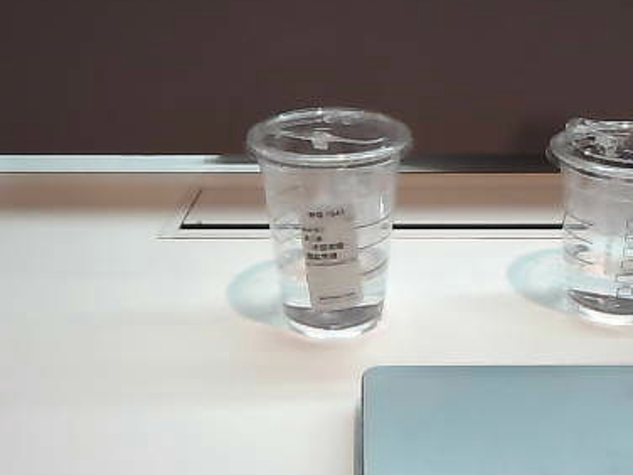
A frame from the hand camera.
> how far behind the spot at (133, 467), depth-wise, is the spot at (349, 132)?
7.9 cm behind.
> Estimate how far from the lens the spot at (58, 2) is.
About 68.6 cm.
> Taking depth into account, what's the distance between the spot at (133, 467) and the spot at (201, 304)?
Around 16.0 cm, point to point.
